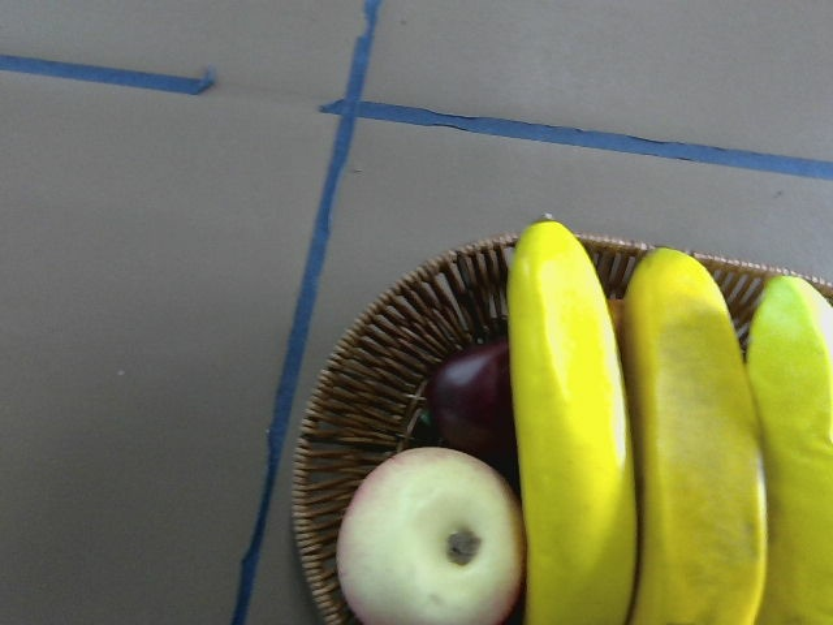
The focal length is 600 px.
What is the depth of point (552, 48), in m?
0.33
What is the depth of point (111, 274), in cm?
33.1
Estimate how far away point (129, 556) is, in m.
0.31
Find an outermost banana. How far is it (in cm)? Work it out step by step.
Pixel: (570, 423)
Edge pixels: (516, 425), (625, 419)
Span in the image = √((625 - 516)² + (425 - 419)²) = 109 px
True span ≈ 3.1 cm
Depth = focal length × true span / span in the image = 600 × 3.1 / 109 = 17.1 cm
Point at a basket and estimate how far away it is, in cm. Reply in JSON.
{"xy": [447, 306], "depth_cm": 27.3}
